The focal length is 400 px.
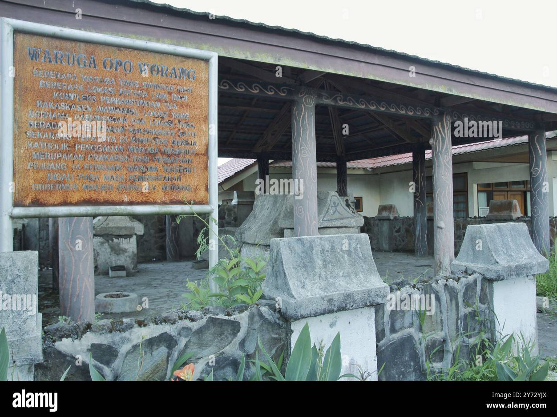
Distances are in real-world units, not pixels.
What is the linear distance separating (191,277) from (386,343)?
18.1ft

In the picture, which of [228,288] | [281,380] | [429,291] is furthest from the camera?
[429,291]

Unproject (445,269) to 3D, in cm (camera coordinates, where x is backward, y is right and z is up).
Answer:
(-676, 279, -102)

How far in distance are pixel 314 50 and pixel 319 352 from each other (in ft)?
11.8

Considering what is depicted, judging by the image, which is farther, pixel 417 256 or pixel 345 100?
pixel 417 256

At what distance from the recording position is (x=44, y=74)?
2.71m

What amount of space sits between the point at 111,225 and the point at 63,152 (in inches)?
232

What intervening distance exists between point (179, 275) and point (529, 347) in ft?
20.0

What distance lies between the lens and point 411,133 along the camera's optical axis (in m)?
10.2

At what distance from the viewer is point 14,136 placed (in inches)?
102

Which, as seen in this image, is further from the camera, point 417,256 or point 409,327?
point 417,256

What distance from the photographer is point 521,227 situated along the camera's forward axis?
3599mm

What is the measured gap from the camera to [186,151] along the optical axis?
3.16 m

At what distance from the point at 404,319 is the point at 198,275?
563 cm

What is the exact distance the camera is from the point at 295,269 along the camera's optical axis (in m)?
2.26

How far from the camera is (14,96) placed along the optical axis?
2.60m

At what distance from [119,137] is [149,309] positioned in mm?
2959

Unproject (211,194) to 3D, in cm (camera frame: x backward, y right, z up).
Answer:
(-326, -54, 11)

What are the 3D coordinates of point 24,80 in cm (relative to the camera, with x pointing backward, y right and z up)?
(-264, -167, 84)

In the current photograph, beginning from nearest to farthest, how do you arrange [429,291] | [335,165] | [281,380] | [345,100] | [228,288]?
[281,380] → [228,288] → [429,291] → [345,100] → [335,165]

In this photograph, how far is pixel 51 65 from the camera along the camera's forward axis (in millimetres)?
2741

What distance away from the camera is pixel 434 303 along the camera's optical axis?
2.88 m

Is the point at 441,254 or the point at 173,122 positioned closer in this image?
the point at 173,122
